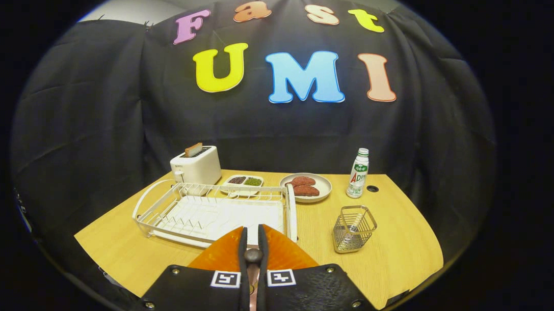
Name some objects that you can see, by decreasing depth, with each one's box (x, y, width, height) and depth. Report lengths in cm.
- yellow letter: [193, 43, 55, 49], 73.6 cm
- brown meat piece: [289, 176, 27, 12], 65.9 cm
- white plate: [280, 173, 52, 30], 62.4 cm
- white toaster: [170, 146, 52, 49], 61.4 cm
- blue letter: [266, 51, 79, 52], 60.3 cm
- brown meat piece: [294, 185, 26, 11], 58.6 cm
- orange letter: [358, 53, 39, 49], 55.2 cm
- white bottle: [346, 148, 23, 51], 50.2 cm
- white dish rack: [133, 183, 164, 65], 47.2 cm
- metal wire basket: [333, 205, 44, 48], 33.9 cm

